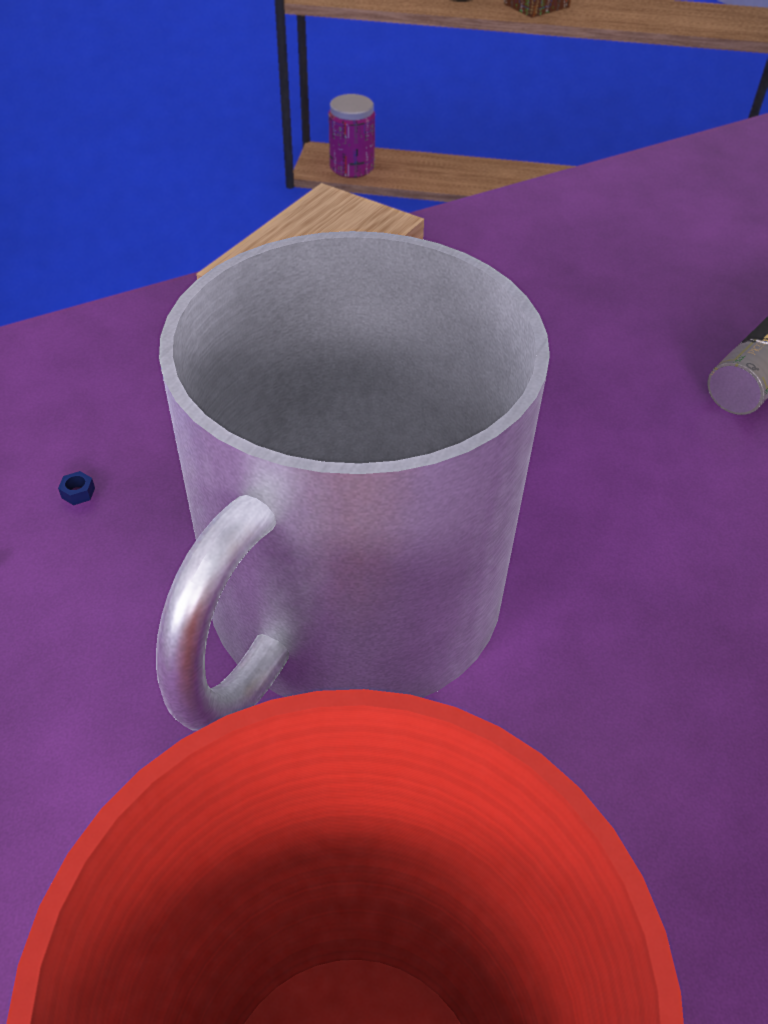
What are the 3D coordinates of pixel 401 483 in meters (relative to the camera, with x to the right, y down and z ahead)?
(0.004, -0.006, 0.185)

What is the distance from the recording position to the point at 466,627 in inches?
9.46

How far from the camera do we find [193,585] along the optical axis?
0.181 m

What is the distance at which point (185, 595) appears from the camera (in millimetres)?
181

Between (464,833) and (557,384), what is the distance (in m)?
0.217

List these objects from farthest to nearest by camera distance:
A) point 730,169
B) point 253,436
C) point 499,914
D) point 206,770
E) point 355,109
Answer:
point 355,109
point 730,169
point 253,436
point 499,914
point 206,770

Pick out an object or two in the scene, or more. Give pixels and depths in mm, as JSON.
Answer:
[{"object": "nut", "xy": [73, 483], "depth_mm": 302}]

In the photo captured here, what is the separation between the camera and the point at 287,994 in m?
0.199

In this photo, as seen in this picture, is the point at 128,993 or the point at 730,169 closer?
the point at 128,993

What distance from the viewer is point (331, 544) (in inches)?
7.78

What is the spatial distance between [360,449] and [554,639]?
8.6 centimetres

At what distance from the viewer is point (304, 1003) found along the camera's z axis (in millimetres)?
198

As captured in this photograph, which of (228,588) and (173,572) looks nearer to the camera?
(228,588)

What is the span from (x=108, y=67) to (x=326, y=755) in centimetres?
235.2

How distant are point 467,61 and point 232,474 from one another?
2303mm

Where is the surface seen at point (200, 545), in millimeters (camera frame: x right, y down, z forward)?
(-37, 7, 184)

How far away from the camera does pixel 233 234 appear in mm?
1678

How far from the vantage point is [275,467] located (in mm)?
184
